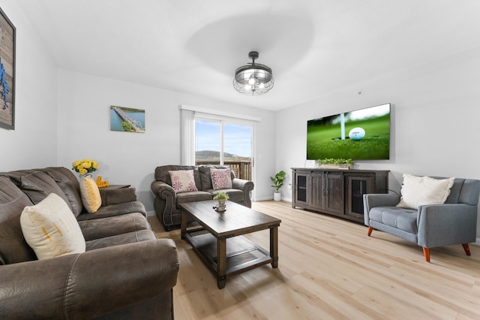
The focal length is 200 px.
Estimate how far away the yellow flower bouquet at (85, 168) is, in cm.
278.8
